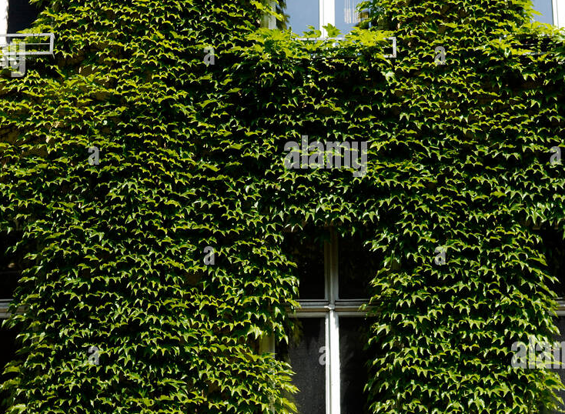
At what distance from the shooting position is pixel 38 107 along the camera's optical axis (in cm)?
944

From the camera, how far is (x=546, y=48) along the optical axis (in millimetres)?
9200

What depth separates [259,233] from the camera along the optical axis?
355 inches

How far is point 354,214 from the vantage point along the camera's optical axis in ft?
29.3

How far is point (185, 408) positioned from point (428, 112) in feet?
13.5

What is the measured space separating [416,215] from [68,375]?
402 centimetres

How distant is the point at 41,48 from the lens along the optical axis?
9.71 meters

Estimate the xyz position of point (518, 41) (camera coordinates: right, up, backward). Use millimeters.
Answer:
(2685, 1888, -9223)

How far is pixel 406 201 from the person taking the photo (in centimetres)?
894

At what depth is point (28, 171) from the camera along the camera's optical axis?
364 inches

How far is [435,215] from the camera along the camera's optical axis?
8.84m

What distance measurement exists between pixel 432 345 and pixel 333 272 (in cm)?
140

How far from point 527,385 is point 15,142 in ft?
20.3

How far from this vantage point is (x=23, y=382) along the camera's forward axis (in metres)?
8.86

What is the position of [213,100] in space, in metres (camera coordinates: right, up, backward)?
(-0.77, 1.20, -9.30)

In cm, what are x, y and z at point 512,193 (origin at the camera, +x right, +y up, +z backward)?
(250, 15, -886)

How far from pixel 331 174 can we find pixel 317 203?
37 centimetres

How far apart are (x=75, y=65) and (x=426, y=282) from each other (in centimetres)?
473
